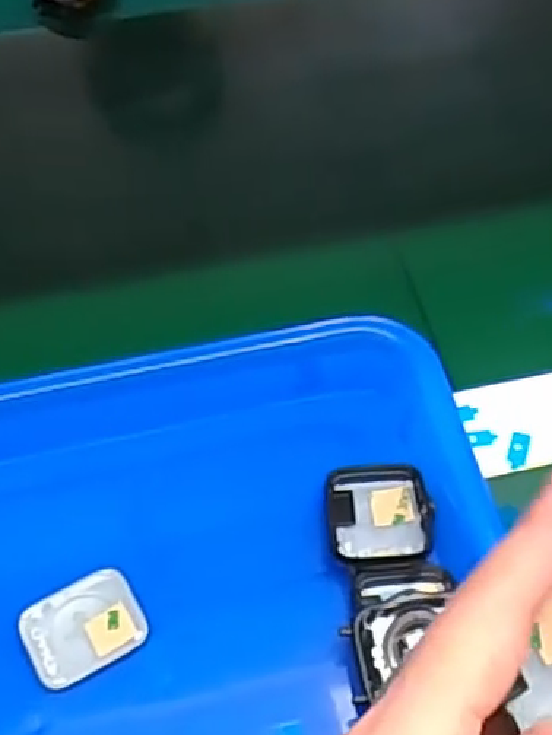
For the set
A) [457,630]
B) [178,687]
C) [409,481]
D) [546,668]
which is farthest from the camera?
[409,481]

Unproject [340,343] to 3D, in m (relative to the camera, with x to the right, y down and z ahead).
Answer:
(0.026, -0.009, 0.355)

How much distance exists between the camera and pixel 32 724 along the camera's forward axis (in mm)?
295

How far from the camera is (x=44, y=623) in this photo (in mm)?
313

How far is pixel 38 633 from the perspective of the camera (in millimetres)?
310

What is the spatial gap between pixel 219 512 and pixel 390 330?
0.097 metres

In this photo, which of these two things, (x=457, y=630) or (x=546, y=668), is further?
(x=546, y=668)

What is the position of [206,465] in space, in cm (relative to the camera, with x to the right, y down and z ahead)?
(-2.7, 3.8, 34.8)

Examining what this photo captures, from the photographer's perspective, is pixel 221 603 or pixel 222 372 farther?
pixel 222 372

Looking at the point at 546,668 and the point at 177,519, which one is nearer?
the point at 546,668

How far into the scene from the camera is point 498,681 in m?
0.177

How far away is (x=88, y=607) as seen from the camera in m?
0.317

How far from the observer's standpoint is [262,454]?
0.348 m

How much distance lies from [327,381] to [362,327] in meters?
0.026

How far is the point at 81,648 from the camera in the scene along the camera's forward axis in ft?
1.012

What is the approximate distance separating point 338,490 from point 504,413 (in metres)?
0.079

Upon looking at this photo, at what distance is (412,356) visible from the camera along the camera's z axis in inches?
13.69

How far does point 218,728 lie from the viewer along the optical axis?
11.58 inches

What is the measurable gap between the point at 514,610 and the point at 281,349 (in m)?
0.190

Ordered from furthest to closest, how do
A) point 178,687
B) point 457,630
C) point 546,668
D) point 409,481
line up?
point 409,481 > point 178,687 > point 546,668 > point 457,630

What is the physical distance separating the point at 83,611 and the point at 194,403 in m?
0.090

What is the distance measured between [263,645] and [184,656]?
0.027 m

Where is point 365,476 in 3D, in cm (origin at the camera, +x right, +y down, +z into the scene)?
(3.4, 4.1, 33.8)
